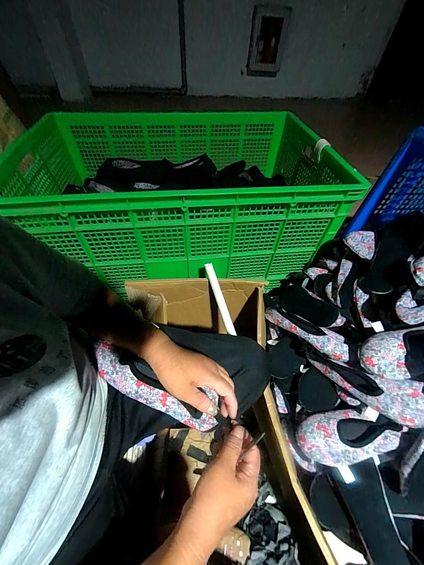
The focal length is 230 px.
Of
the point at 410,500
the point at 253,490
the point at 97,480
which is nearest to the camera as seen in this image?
the point at 253,490

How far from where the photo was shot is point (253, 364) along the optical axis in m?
0.409

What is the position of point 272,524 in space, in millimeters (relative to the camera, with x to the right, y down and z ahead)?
(143, 571, 531)

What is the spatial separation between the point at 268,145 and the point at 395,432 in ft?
3.855

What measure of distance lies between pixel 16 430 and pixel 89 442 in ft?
0.410

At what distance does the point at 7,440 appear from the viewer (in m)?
0.208

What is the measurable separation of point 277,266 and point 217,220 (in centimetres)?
32.9

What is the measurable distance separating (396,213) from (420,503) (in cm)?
74.4

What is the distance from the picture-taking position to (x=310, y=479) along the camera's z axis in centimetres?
53.4

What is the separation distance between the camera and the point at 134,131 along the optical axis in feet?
3.182

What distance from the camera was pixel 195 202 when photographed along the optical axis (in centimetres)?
58.3

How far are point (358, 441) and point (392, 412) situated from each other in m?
0.096

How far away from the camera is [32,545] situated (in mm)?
247

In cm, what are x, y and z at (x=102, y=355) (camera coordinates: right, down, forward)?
(-19.1, 12.6, 39.2)

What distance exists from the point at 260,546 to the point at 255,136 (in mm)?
1387

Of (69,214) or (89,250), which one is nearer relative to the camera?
(69,214)

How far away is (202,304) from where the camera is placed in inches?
29.97

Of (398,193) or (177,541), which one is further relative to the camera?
(398,193)

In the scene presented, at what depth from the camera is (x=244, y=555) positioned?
1.643 feet

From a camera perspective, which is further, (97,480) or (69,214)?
(69,214)

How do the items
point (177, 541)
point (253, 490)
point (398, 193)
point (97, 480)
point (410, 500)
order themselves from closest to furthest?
1. point (177, 541)
2. point (253, 490)
3. point (97, 480)
4. point (410, 500)
5. point (398, 193)

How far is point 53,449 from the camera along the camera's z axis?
25.9 cm

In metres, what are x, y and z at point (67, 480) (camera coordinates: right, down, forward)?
(-0.180, 0.247, 0.281)
